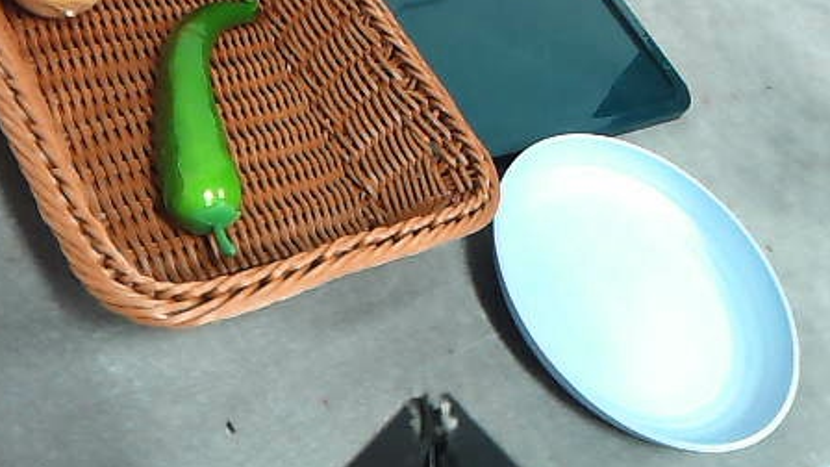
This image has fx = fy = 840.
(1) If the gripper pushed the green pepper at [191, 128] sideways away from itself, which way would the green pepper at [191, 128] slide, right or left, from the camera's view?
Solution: left
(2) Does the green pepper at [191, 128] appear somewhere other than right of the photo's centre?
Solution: yes
